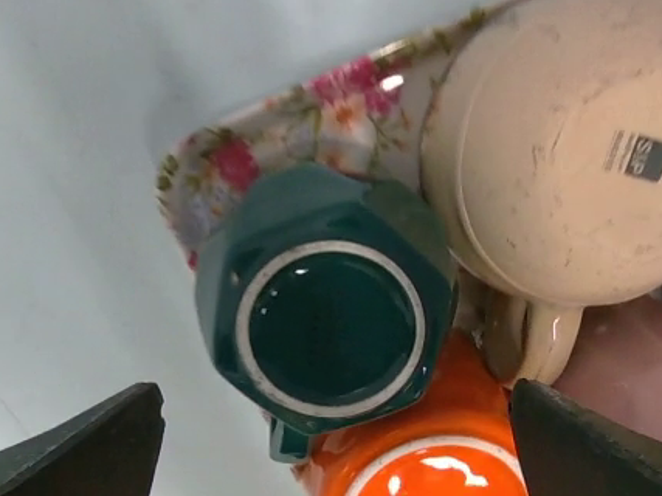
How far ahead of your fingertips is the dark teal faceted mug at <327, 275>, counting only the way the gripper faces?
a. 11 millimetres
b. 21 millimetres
b.
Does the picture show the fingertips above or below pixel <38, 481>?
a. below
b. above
b.
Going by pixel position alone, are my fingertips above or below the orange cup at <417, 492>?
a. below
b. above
b.
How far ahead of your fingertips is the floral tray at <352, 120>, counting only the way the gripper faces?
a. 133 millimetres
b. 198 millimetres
a.
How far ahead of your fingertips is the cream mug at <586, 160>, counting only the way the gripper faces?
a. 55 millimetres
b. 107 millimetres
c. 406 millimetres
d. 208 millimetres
a.
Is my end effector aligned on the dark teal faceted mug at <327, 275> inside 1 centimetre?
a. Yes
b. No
b.
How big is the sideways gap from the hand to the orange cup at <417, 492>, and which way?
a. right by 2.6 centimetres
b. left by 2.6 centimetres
a.
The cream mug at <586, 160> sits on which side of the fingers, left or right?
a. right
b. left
a.
